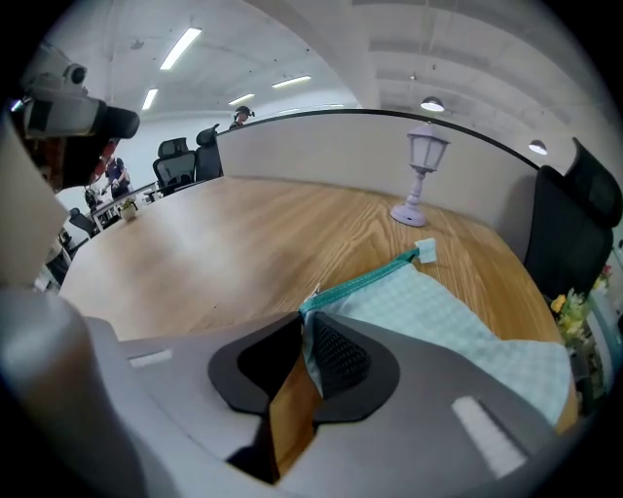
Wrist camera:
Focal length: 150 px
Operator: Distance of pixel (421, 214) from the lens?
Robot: It's roughly 0.248 m from the lens.
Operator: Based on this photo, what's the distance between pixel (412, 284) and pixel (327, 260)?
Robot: roughly 0.099 m
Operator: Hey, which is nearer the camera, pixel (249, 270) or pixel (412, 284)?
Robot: pixel (412, 284)
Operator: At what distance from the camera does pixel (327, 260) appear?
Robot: 0.178 m.
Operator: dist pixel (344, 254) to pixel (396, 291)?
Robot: 0.079 m or so.
